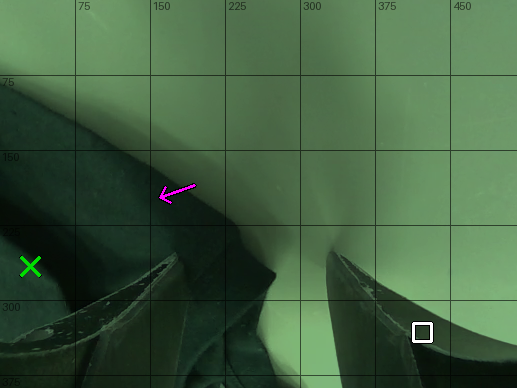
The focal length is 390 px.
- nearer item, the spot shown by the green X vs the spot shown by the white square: the spot shown by the white square
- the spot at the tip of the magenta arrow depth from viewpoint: 14.5 cm
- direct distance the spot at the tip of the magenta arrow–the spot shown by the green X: 5.8 cm
